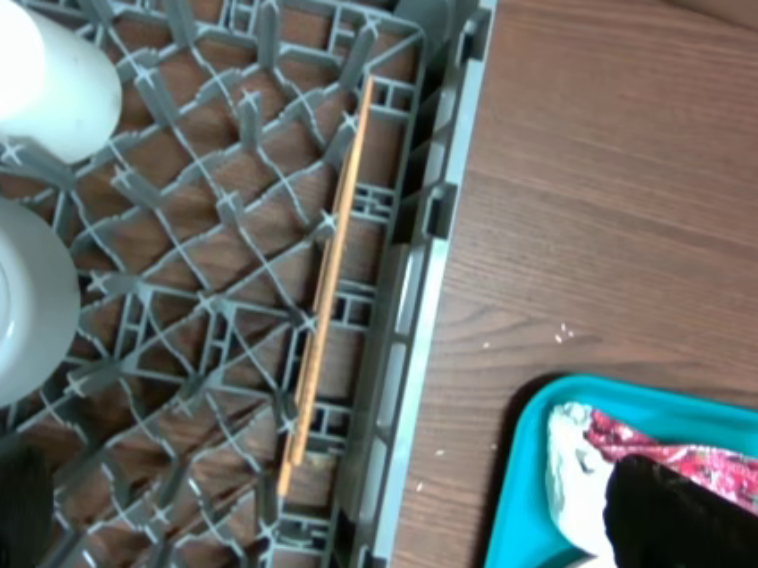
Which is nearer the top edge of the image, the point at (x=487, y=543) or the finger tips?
the finger tips

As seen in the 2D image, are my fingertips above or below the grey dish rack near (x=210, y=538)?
above

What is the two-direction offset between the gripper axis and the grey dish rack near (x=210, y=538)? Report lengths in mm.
left: 77; down: 239

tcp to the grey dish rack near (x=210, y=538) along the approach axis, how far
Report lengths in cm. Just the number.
18.1

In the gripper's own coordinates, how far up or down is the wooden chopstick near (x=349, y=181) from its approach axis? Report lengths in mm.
down: 30

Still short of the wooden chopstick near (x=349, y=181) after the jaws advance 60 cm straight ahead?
no

